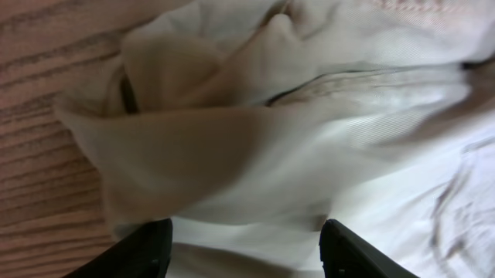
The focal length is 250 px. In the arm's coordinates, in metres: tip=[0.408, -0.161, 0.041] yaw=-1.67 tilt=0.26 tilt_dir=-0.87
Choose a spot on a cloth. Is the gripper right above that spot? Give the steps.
Cloth: at (363, 142)
Going straight down, the gripper lands at: (233, 182)
Gap right in the image ~ 0.067 m
Gap up in the image ~ 0.022 m
Image right, in the arm's axes = (cos(yaw), sin(yaw)) = (cos(-1.67), sin(-1.67)) = (-0.099, -0.995)
Image up, in the arm's axes = (-sin(yaw), cos(yaw)) = (0.995, -0.099)
Move = gap right * image right + gap up * image up = 0.067 * (-0.099, -0.995) + 0.022 * (0.995, -0.099) = (0.015, -0.069) m
Target = tip + move = (0.408, -0.161) + (0.015, -0.069) = (0.423, -0.230) m
Length of the move = sqrt(0.015**2 + (-0.069)**2) = 0.071 m
Lined up (within 0.02 m)? 0.071 >= 0.02, so no
